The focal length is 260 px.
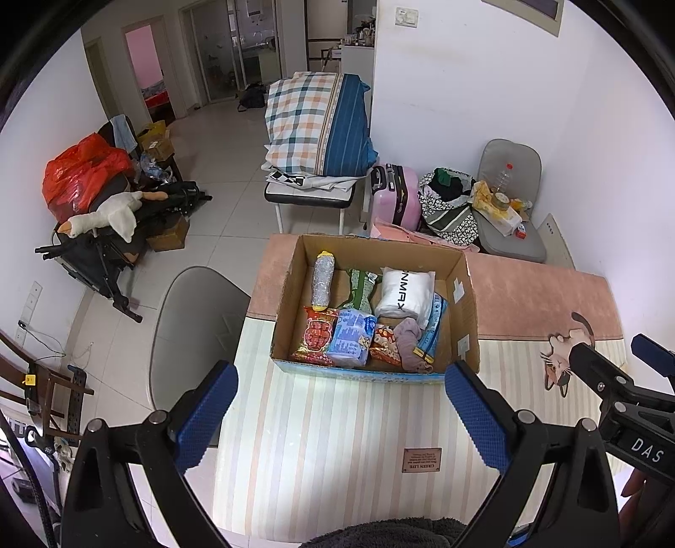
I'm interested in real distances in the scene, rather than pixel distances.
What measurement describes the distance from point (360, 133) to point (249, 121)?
2.389m

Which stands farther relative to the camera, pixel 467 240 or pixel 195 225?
pixel 195 225

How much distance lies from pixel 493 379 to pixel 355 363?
0.312m

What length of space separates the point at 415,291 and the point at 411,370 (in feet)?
0.501

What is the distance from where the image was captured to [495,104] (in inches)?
31.82

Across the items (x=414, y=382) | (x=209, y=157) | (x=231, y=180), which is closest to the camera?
(x=414, y=382)

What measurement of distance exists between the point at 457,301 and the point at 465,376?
0.448m

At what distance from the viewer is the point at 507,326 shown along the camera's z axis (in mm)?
517

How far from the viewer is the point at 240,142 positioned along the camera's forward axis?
2.313 m

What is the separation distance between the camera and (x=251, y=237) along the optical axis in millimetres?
1597

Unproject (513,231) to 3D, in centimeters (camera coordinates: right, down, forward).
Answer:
(84.0, -26.9, 102.9)

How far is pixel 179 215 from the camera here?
5.119 feet

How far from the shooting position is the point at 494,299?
21.77 inches

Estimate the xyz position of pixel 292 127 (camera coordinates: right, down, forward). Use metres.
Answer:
(-0.222, -0.751, 1.035)

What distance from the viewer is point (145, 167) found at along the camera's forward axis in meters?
1.392

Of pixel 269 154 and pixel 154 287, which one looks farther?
pixel 154 287

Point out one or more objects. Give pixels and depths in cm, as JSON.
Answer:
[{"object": "striped mat", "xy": [338, 443], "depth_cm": 40.6}, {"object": "cardboard box", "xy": [466, 304], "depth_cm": 45.2}, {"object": "mauve cloth", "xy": [408, 339], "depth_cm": 45.5}]

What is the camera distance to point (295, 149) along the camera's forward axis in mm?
1076
